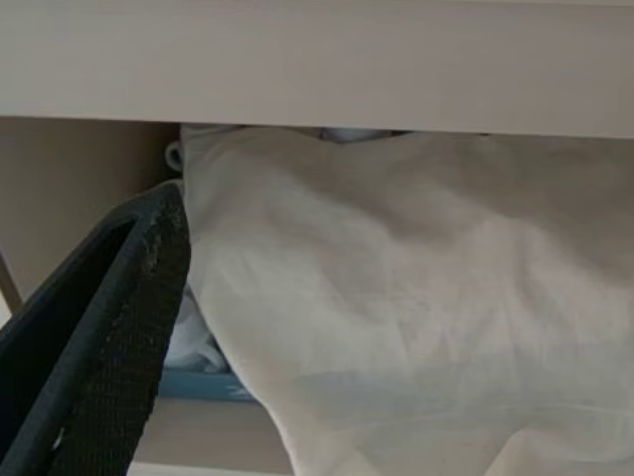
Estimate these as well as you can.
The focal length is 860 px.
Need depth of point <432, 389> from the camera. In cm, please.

Approx. 79.6 centimetres

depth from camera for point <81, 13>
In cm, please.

Approx. 54.2 centimetres

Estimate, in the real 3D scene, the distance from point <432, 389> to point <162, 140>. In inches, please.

Approx. 16.0 inches

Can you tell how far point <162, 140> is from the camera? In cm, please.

Approx. 96.9 centimetres

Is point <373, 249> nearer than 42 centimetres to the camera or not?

No

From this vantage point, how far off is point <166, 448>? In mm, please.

Approx. 859 millimetres

